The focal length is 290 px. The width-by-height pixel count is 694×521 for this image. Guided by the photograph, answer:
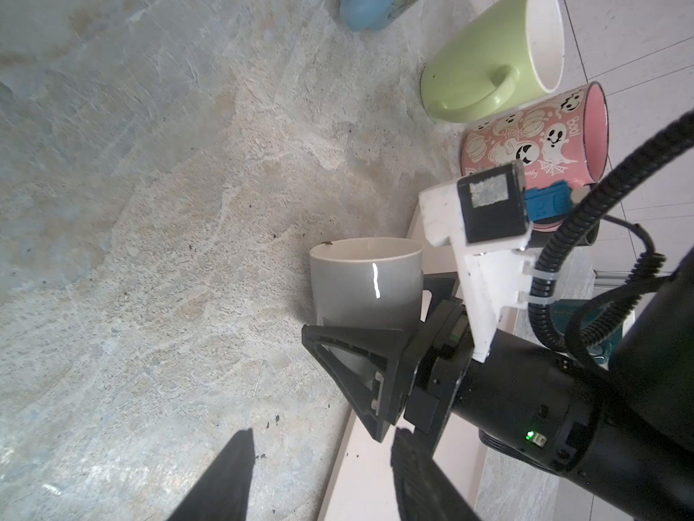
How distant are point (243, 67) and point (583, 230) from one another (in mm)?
216

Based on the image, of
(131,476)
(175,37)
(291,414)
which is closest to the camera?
(131,476)

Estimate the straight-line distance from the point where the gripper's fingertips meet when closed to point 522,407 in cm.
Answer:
11.7

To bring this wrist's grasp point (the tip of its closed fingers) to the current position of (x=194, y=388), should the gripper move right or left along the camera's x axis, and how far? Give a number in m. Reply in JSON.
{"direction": "left", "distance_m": 0.091}

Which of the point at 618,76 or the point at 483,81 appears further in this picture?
the point at 618,76

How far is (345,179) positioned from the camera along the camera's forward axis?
26.0cm

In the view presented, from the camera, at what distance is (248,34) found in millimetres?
205

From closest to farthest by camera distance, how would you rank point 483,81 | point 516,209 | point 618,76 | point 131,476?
point 516,209 → point 131,476 → point 483,81 → point 618,76

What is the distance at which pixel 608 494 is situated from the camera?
0.460 feet

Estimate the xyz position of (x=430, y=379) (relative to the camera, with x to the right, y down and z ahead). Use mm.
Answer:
(42, 57, 149)

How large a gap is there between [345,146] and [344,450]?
0.249m

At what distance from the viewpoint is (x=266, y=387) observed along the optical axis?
8.26 inches

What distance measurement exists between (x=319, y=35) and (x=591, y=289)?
34.15 inches

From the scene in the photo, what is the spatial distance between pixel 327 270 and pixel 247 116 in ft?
0.385

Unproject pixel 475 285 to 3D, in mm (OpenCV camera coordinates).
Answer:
(63, 12, 149)

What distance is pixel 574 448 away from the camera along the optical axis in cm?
14.5

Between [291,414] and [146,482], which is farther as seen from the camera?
[291,414]

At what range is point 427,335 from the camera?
0.164 meters

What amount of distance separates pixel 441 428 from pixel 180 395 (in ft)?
0.514

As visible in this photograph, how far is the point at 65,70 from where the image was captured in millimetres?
142

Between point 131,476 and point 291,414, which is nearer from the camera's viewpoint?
point 131,476

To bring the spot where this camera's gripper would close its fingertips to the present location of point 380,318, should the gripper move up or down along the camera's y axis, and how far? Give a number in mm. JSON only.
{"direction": "up", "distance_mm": 21}

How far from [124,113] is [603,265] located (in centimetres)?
101.1

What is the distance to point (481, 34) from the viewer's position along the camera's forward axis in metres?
0.269

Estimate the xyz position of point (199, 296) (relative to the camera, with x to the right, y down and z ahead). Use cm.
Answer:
(-9.7, 2.2, 18.1)

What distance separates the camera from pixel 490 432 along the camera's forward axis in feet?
0.541

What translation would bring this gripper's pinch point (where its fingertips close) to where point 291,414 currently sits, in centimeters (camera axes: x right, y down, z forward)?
(-3.7, 5.9, 13.3)
